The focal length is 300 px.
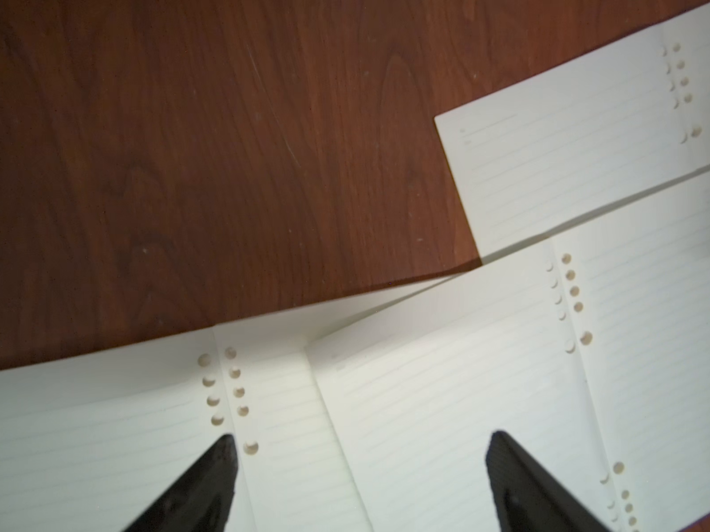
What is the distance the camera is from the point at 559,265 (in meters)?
0.171

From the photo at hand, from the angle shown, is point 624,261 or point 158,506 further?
point 624,261

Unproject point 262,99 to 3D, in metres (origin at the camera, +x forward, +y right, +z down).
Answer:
(0.153, -0.046, -0.079)

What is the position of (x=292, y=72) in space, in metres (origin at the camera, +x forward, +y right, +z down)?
(0.154, -0.031, -0.092)

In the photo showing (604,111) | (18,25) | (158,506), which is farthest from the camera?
(604,111)

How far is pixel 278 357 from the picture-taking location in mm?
159

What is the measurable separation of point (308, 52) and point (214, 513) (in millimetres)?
180

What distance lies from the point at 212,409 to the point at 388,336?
3.88 inches

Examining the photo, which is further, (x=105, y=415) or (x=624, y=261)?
(x=624, y=261)

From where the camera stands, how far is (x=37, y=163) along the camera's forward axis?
14.6cm

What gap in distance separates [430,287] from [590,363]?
11.5 cm

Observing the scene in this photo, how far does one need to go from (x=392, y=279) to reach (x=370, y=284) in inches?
0.50

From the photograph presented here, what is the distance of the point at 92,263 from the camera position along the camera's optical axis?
15.0 cm

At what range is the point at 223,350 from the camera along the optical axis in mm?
157

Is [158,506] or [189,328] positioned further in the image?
[189,328]

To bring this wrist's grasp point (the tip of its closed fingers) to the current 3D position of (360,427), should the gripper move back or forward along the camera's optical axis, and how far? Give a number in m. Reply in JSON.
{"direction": "forward", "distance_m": 0.071}

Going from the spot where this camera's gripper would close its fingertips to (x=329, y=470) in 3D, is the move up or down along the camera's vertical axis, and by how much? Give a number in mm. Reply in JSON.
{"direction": "down", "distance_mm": 55}

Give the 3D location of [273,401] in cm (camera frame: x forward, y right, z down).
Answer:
(16.0, -4.3, 6.8)

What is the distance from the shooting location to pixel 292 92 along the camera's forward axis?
6.08 inches

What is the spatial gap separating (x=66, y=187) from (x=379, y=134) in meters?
0.153

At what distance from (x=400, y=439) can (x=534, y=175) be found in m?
0.162

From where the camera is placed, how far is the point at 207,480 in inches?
2.97

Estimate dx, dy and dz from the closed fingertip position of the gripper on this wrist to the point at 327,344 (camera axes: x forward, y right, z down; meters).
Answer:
(0.067, -0.019, -0.012)

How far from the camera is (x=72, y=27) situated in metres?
0.145

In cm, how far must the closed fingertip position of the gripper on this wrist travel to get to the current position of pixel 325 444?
8.3

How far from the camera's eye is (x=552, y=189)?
0.554 ft

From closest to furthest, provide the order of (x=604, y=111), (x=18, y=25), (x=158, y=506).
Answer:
(x=158, y=506) < (x=18, y=25) < (x=604, y=111)
